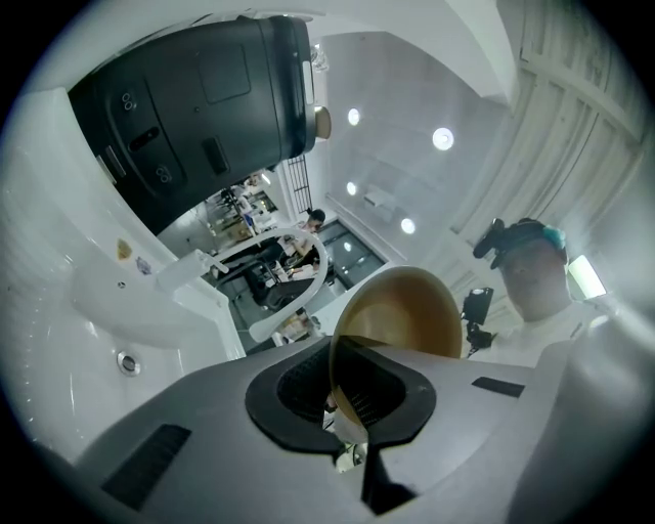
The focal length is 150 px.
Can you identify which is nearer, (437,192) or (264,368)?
(264,368)

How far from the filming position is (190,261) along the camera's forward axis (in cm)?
26.3

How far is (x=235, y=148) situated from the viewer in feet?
1.189

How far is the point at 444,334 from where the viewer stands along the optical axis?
122 mm

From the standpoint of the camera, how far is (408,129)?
109.07 inches

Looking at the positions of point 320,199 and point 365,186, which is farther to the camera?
point 320,199

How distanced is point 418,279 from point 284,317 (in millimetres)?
187

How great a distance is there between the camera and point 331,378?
95 mm

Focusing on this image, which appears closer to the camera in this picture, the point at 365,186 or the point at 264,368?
the point at 264,368

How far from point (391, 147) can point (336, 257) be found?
3841 mm

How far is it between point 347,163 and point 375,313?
580.0 centimetres

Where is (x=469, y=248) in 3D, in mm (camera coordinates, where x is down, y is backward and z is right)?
(-165, -1455, 1586)

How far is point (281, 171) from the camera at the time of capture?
180.24 inches

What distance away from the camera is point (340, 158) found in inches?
193.08

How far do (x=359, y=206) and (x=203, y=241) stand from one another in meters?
4.871

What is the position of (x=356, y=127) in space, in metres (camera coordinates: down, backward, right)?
(-3.993, -3.731, 0.739)

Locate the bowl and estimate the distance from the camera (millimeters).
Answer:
(408, 312), 136 millimeters

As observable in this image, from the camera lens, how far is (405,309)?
0.445 ft
